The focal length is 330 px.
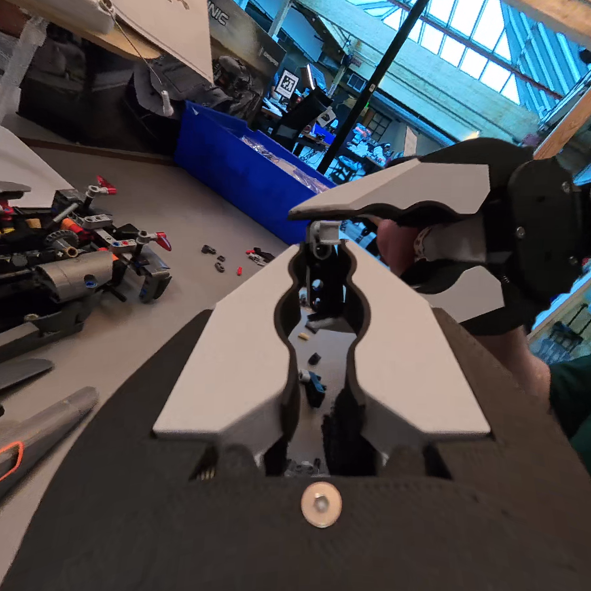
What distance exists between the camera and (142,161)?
0.52 m

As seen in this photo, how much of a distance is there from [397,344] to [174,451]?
0.175ft

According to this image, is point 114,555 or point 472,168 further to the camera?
point 472,168

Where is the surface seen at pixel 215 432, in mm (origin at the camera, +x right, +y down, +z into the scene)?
(-15, 26, 66)

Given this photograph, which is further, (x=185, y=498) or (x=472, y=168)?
(x=472, y=168)

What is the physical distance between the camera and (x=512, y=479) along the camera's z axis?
0.05 metres

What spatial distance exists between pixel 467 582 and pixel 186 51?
435 mm

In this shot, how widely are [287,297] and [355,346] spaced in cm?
2.7

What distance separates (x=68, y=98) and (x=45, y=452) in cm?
43.2

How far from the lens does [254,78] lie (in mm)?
632

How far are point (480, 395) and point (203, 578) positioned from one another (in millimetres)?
58

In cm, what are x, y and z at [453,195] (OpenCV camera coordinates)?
(7.7, -4.8, 14.8)

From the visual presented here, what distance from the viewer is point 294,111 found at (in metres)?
2.27

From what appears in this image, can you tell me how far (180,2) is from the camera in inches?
13.11

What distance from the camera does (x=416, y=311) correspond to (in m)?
0.09

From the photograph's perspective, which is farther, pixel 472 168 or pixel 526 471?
pixel 472 168

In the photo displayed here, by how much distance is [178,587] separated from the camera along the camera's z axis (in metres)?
0.04

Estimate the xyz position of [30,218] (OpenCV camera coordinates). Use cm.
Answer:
(-19.6, -5.9, 26.2)

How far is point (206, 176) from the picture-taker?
0.57 meters

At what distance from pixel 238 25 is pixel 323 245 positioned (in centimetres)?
57.9

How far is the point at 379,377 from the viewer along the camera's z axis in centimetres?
7.3
